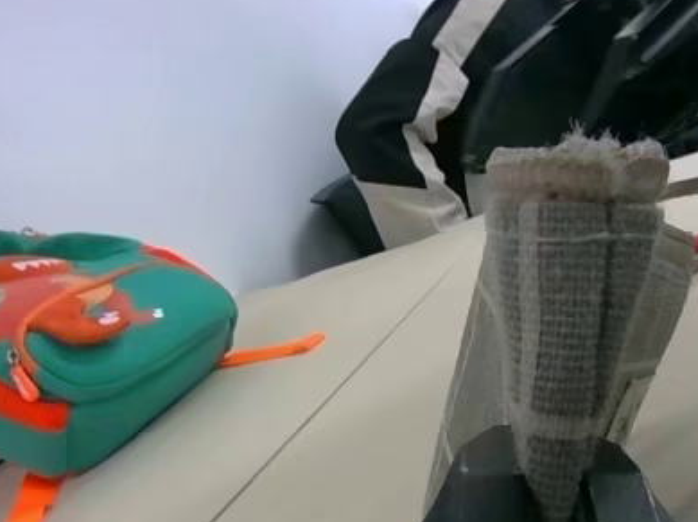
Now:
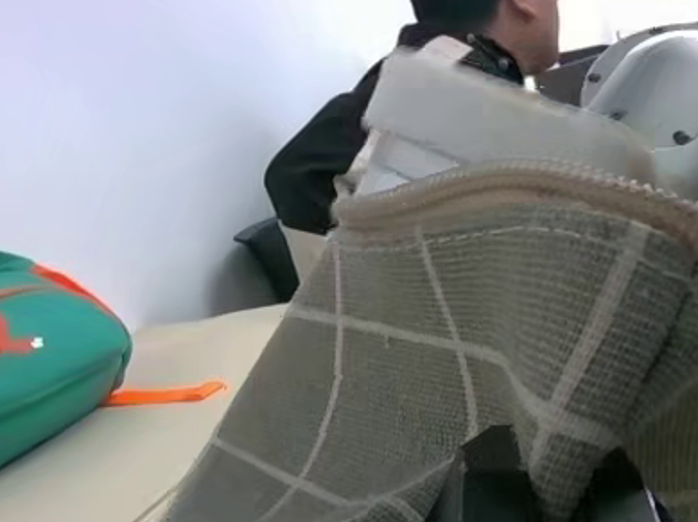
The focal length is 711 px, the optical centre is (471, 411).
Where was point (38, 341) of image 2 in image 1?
[159, 312]
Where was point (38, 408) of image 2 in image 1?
[167, 372]
